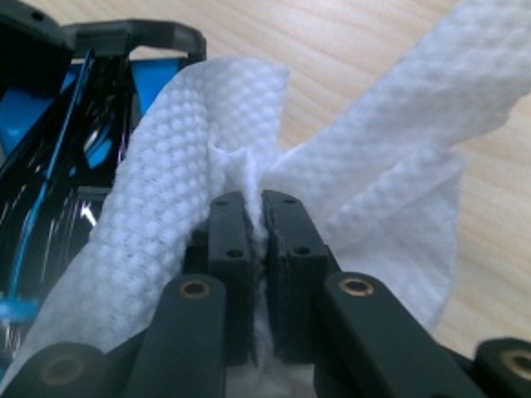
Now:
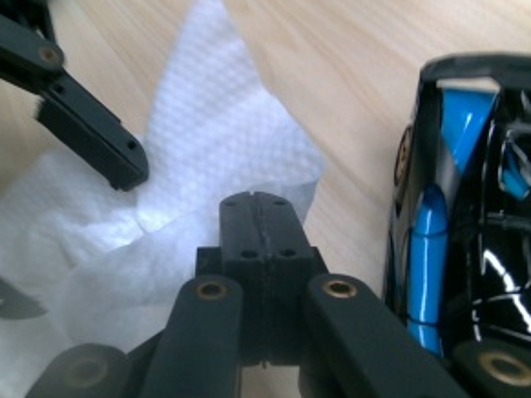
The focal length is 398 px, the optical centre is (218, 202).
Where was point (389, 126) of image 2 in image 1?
hidden
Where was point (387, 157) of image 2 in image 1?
hidden
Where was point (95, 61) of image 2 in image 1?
out of view
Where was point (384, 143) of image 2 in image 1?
hidden
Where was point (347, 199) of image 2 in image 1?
out of view
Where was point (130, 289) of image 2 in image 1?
out of view
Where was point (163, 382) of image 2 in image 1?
on the gripper
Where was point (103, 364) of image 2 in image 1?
on the gripper
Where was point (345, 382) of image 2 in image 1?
on the gripper
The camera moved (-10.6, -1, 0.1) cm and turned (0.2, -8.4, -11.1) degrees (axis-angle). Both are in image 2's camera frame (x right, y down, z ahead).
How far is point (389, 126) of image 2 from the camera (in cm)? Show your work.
Same point in image 1: hidden, so can't triangulate
Depth by eye ≈ 15.5 cm
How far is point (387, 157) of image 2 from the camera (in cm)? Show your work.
Same point in image 1: hidden, so can't triangulate
Depth by eye ≈ 14.7 cm
